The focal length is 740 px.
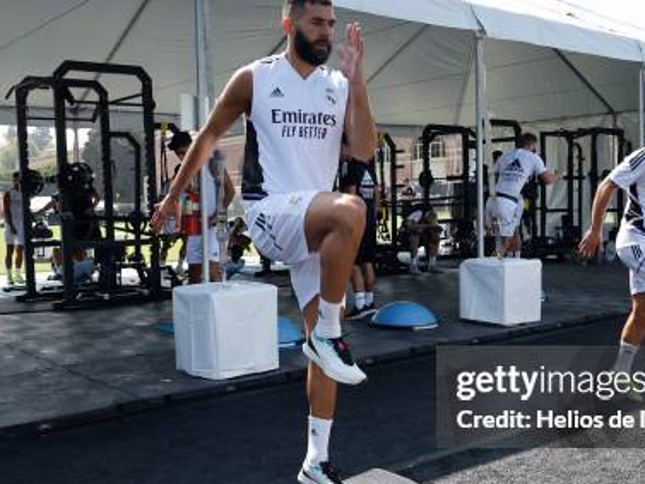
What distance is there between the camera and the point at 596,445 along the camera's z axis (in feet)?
12.6

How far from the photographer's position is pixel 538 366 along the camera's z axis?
581cm

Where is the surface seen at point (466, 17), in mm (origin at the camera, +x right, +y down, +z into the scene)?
(1410, -2191, 7308)

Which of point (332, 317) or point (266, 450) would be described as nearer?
point (332, 317)

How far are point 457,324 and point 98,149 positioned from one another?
634cm

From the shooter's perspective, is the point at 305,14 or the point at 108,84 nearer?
the point at 305,14

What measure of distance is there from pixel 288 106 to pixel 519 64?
40.4 feet

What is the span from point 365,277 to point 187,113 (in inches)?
129

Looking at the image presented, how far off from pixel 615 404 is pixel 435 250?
26.8ft

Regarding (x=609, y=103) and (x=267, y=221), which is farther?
(x=609, y=103)

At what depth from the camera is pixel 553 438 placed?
399 centimetres

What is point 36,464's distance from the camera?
3859 mm

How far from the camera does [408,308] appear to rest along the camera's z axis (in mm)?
7331

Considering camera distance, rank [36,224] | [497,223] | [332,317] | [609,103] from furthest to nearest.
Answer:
[609,103], [36,224], [497,223], [332,317]

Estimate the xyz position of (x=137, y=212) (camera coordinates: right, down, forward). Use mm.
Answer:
(-2382, -370, 9627)

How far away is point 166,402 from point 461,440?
2063 millimetres

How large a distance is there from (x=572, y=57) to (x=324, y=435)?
496 inches

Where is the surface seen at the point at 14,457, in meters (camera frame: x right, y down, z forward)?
(-1.66, 1.17, 3.99)

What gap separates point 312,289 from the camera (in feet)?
9.47

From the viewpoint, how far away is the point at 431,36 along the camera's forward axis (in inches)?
484

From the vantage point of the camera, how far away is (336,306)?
262 centimetres

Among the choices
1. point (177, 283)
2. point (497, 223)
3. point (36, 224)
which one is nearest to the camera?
point (497, 223)

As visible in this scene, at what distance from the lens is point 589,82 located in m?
15.3
